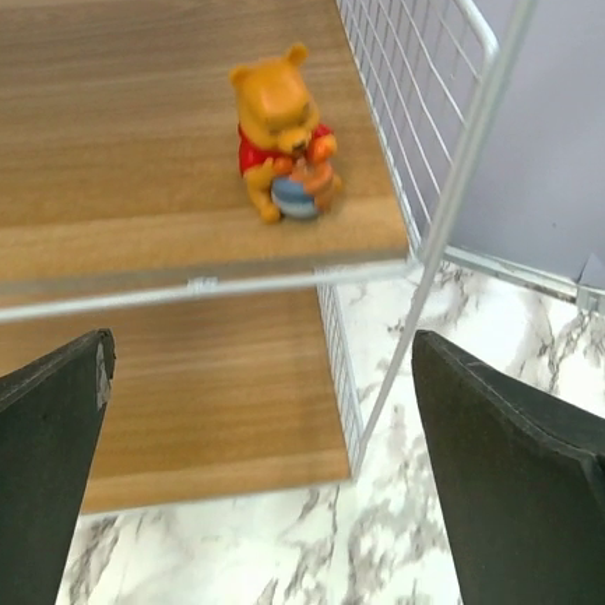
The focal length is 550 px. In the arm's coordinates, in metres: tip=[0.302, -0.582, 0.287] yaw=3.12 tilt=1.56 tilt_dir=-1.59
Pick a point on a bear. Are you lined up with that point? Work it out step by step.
Bear: at (282, 130)
Where the gripper would land if lowered vertically: (276, 559)
Error right in the picture: about 0.006 m
Error up in the picture: about 0.052 m
Picture right, in the arm's axes = (cos(yaw), sin(yaw)) = (cos(3.12), sin(3.12)) = (-1.000, 0.022)
Picture up, in the arm's axes = (-sin(yaw), cos(yaw)) = (-0.022, -1.000)
Move = error right * picture right + error up * picture up = 0.006 * (-1.000, 0.022) + 0.052 * (-0.022, -1.000) = (-0.007, -0.052) m
New position = tip + move = (0.302, -0.582) + (-0.007, -0.052) = (0.295, -0.634) m
Length of the move = sqrt((-0.007)^2 + (-0.052)^2) = 0.052 m
Lined up (within 0.02 m)? 0.052 >= 0.02, so no
